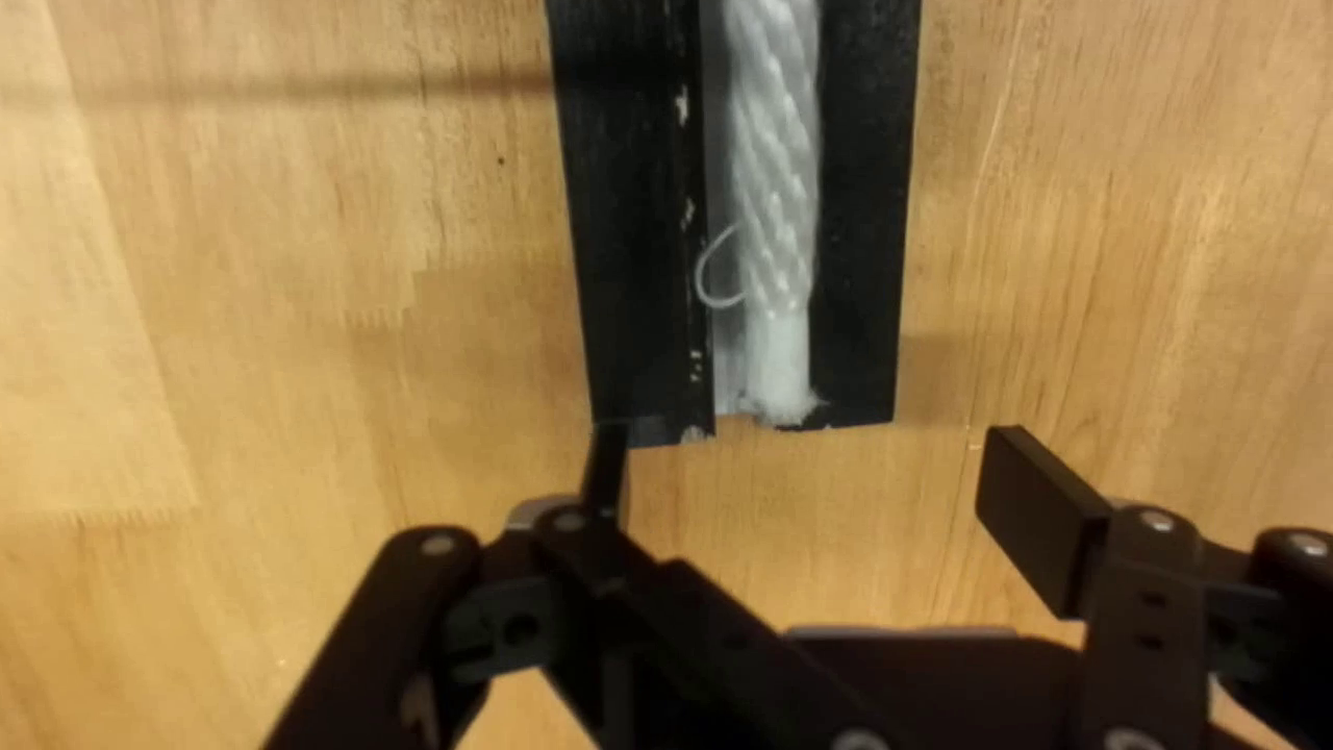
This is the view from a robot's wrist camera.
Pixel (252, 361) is 0cm above the table.
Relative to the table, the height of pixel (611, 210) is 6cm.
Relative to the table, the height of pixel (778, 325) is 6cm.
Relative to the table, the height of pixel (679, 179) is 6cm.
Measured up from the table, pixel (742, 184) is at 6cm.
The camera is 21cm above the table.
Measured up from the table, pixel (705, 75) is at 6cm.
